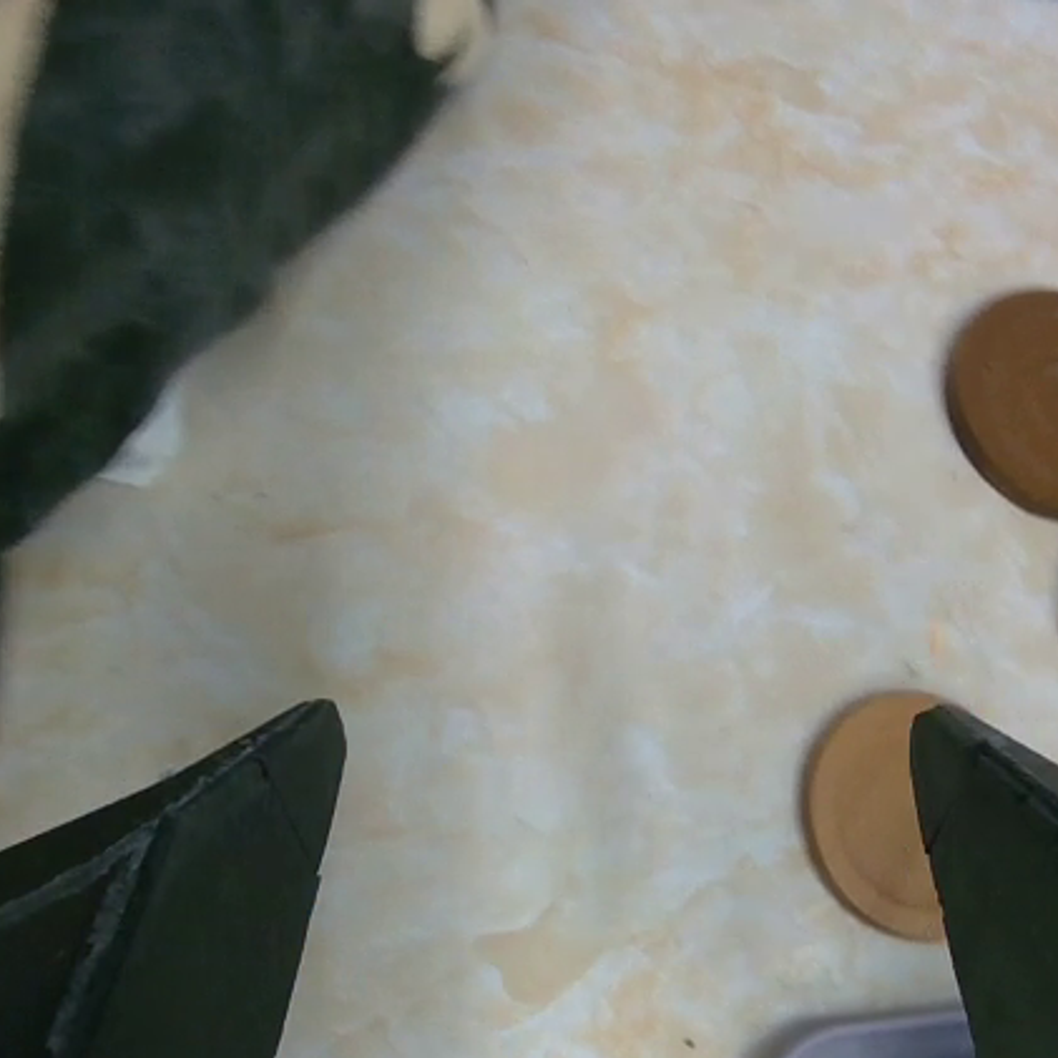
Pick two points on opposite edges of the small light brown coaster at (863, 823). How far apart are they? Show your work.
Physical size ≈ 8.0 cm
Edges: (871, 700), (876, 923)
Size in pixels = √((876 − 871)² + (923 − 700)²) = 223 px
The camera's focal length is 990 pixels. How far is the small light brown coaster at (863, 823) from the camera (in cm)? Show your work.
Distance from the camera = focal length × physical size ÷ size in pixels = 990 × 8.0 ÷ 223 = 35.5 cm
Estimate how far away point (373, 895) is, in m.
0.32
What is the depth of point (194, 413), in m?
0.35
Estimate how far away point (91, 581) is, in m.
0.33
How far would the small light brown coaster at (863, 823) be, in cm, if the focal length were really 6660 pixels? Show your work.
Distance from the camera = focal length × physical size ÷ size in pixels = 6660 × 8.0 ÷ 223 = 238.9 cm
